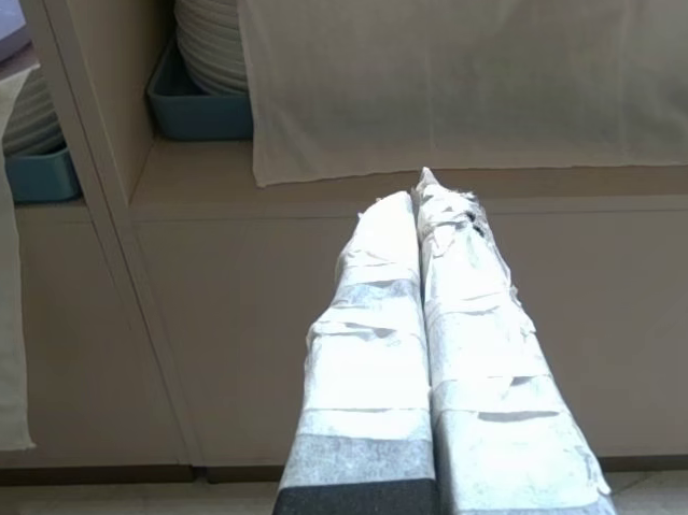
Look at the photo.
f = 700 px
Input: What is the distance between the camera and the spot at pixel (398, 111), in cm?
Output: 54 centimetres
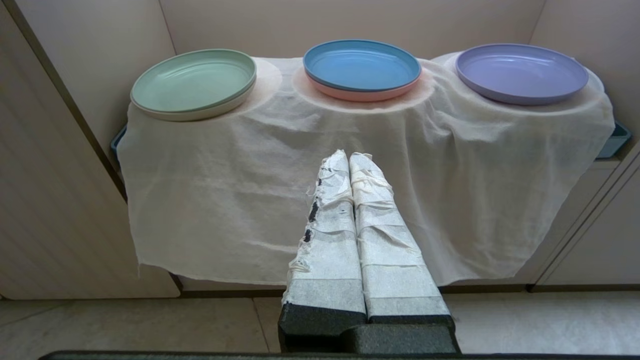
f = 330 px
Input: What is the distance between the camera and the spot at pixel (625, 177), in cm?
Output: 51 centimetres
